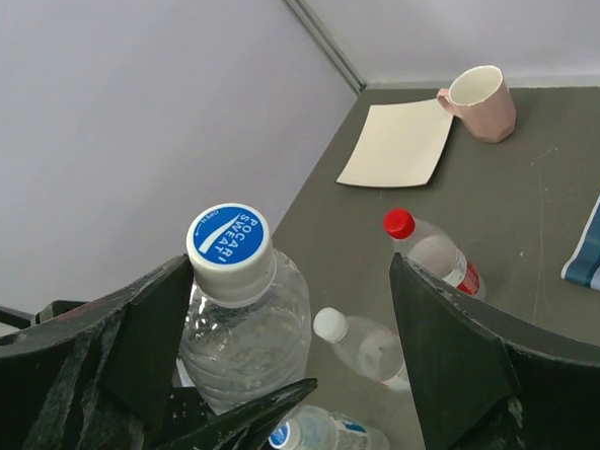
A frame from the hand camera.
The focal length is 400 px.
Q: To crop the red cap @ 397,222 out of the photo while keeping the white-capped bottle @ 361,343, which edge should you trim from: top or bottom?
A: top
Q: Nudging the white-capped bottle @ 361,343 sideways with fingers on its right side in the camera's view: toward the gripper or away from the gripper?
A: toward the gripper
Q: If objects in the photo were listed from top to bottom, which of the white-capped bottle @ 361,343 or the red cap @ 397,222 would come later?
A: the white-capped bottle
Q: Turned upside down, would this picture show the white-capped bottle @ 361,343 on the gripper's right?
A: no
